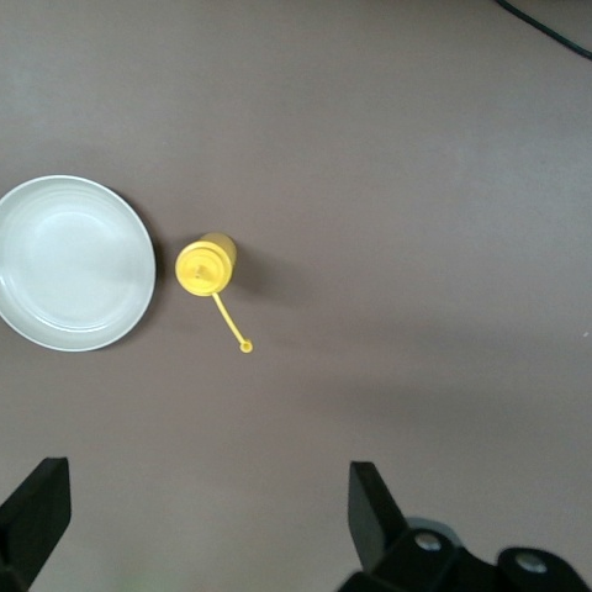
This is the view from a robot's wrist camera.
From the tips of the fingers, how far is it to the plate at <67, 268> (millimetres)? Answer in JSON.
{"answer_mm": 440}
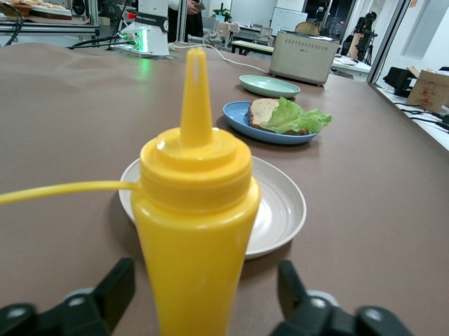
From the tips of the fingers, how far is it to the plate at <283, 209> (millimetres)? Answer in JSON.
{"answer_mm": 155}
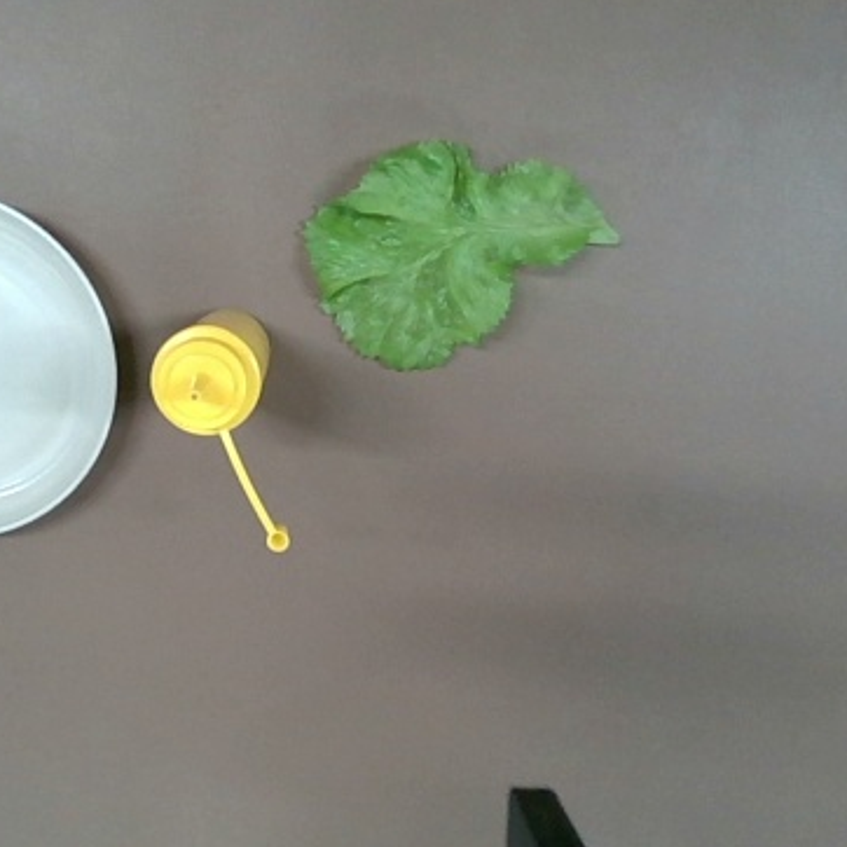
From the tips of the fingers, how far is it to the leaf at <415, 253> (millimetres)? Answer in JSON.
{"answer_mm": 394}
